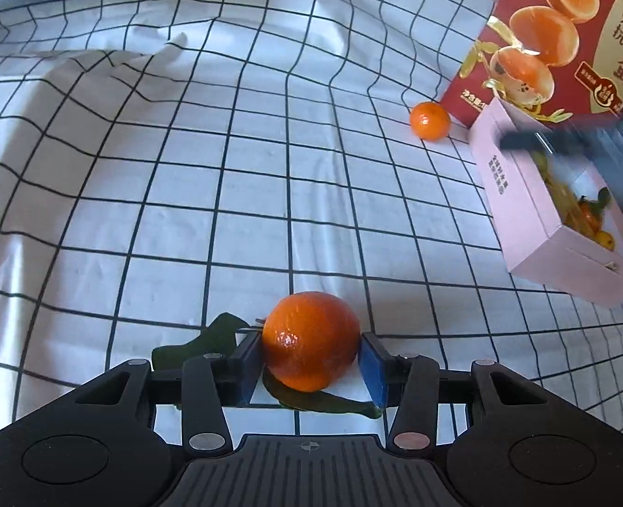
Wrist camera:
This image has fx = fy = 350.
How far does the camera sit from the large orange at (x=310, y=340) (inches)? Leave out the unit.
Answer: 5.0
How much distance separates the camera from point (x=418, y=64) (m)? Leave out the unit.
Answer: 0.365
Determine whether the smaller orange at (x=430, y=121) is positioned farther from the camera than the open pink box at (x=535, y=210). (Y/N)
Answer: Y
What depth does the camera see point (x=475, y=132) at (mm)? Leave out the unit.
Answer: 356
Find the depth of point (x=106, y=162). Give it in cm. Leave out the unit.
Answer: 20.8
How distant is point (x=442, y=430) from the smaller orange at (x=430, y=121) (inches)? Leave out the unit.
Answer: 10.7
